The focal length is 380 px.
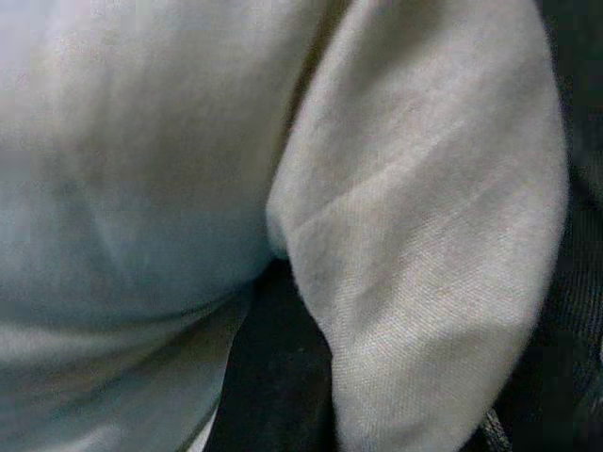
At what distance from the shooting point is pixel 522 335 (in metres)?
0.057

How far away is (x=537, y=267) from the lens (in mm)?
57

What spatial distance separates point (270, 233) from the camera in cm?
6.4

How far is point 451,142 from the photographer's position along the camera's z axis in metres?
0.055

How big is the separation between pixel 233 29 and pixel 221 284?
0.042m

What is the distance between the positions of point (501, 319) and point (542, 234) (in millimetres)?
14

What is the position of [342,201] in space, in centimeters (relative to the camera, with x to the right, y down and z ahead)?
(0.6, -0.3, 5.7)

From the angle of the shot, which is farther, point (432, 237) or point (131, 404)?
point (131, 404)

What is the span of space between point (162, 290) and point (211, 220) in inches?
0.65

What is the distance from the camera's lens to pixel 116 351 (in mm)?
75

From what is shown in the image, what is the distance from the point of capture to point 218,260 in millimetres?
66

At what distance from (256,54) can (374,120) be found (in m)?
0.019

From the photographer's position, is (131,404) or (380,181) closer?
(380,181)

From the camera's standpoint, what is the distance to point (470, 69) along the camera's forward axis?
56 millimetres

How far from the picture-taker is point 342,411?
5.6 cm

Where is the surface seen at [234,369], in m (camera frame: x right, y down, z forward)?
(-0.011, 0.023, 0.061)

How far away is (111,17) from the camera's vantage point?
0.173ft

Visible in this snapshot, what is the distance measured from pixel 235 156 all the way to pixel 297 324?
28mm

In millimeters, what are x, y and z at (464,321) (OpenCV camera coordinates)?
(23, 14, 55)
